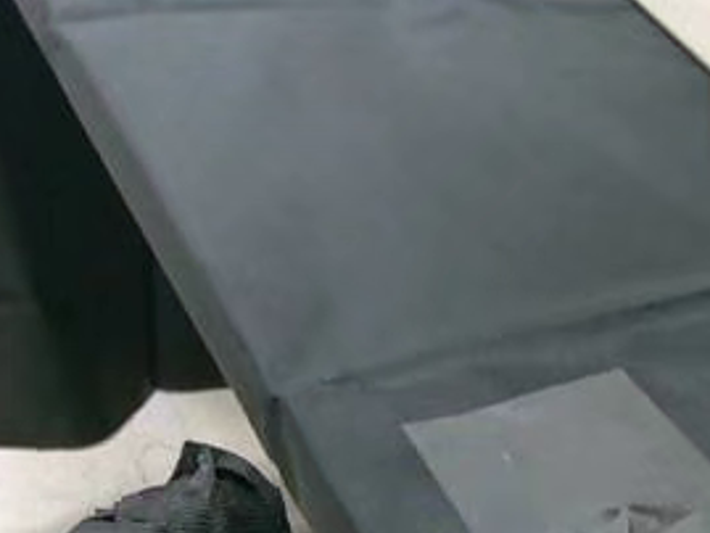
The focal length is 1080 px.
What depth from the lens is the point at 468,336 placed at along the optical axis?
0.753 ft

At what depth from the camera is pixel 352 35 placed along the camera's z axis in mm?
363

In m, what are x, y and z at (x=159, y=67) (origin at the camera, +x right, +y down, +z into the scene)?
(-0.055, -0.056, 0.330)

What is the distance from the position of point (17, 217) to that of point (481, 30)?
41.2 cm

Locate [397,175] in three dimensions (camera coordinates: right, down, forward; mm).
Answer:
(12, -23, 286)

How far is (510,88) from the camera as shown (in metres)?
0.338

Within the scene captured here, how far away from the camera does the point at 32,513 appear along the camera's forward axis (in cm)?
102.0

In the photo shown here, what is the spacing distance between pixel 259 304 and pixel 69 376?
58.1cm

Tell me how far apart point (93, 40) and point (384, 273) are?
14.3 centimetres

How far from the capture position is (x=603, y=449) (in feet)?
0.660

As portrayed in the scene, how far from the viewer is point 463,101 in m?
0.328

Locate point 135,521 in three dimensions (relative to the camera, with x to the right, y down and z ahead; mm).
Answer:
(-17, 20, 85)

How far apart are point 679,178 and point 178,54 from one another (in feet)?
0.503

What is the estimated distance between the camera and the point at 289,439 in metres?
0.210

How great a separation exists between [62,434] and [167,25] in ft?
1.673

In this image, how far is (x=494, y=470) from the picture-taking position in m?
0.195

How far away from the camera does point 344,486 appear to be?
0.636ft
